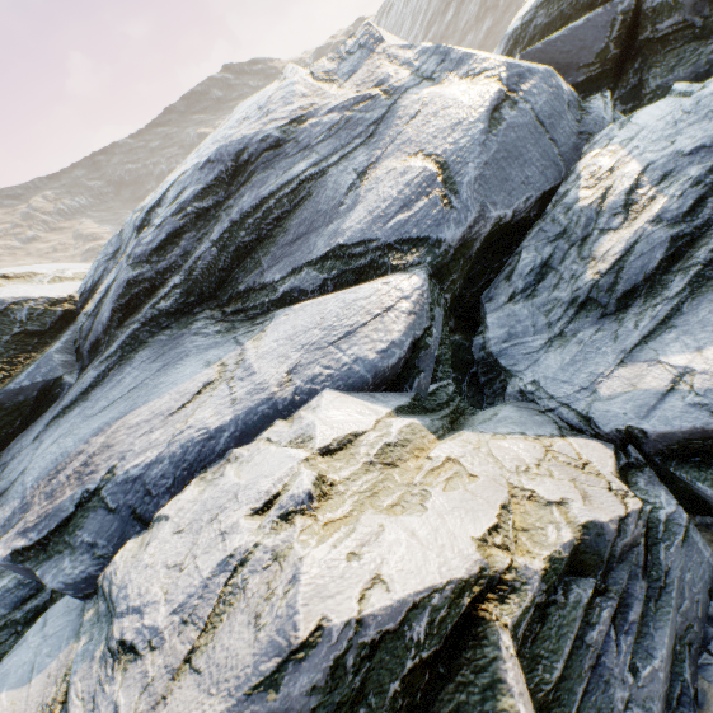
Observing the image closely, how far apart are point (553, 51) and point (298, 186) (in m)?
7.72

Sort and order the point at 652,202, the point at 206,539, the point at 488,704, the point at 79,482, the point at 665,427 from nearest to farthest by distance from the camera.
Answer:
the point at 488,704 < the point at 206,539 < the point at 665,427 < the point at 652,202 < the point at 79,482

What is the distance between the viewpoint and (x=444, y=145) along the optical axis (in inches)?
298

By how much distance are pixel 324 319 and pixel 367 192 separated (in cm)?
340

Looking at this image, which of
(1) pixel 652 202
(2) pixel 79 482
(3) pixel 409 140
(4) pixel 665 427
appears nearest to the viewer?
(4) pixel 665 427

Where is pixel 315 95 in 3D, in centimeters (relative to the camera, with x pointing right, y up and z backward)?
(-109, 696, -1112)

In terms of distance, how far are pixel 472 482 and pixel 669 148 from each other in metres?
6.09

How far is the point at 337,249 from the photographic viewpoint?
7498 mm

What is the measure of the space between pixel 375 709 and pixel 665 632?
9.75 ft

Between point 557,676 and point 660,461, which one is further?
point 660,461

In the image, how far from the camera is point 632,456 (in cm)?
474

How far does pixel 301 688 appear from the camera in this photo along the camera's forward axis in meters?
2.13

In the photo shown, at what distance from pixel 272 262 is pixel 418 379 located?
4.79 meters

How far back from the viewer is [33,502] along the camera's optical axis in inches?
267

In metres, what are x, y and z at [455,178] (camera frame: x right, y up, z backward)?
(1.63, 2.93, -6.82)

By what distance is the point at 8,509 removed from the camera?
24.5ft

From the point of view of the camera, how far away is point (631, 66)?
1059cm

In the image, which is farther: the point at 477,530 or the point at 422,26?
the point at 422,26

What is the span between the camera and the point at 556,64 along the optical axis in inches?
430

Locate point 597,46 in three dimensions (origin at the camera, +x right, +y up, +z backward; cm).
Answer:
(598, 767, -1036)

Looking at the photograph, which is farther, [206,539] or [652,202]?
[652,202]

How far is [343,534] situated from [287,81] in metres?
13.2

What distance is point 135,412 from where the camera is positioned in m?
7.12
